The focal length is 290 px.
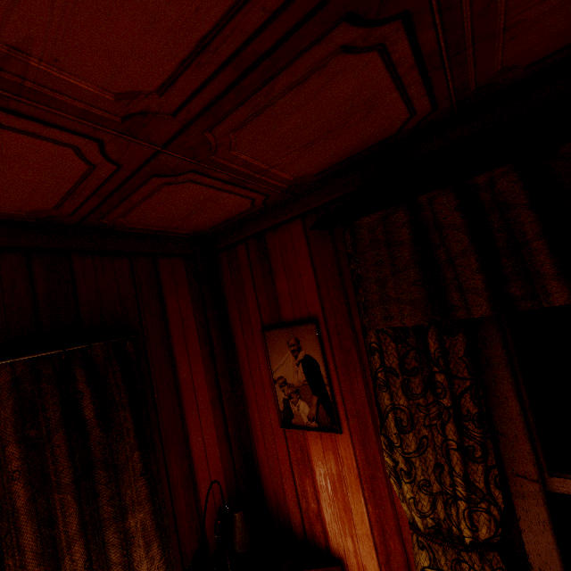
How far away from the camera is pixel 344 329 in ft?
5.02

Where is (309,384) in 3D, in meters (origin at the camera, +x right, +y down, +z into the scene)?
(0.14, 0.58, 1.67)

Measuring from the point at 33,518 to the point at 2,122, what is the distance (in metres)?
1.36

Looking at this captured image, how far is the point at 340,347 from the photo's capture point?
1552mm

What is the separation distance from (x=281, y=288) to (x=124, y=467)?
1.17 metres

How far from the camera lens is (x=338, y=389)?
1.57 meters

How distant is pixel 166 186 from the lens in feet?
4.05

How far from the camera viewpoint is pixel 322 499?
5.48 feet

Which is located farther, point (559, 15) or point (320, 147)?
point (320, 147)

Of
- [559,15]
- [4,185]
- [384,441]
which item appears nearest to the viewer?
[559,15]

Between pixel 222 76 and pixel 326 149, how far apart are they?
58 cm

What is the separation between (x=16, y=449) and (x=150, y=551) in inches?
29.7

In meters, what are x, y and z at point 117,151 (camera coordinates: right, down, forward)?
(-0.56, -0.44, 0.95)

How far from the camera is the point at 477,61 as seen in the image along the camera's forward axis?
2.89 feet

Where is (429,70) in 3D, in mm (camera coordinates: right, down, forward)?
(442, -661, 876)

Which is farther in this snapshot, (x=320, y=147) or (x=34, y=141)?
(x=320, y=147)

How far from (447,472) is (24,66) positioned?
1792 millimetres

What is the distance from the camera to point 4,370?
109cm

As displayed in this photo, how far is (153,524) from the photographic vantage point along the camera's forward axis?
134 cm

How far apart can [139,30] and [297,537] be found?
246 cm

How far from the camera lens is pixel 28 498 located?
42.4 inches

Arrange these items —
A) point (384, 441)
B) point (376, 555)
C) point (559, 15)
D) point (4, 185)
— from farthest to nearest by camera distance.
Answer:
point (376, 555) → point (384, 441) → point (4, 185) → point (559, 15)

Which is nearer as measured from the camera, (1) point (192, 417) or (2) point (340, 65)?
(2) point (340, 65)
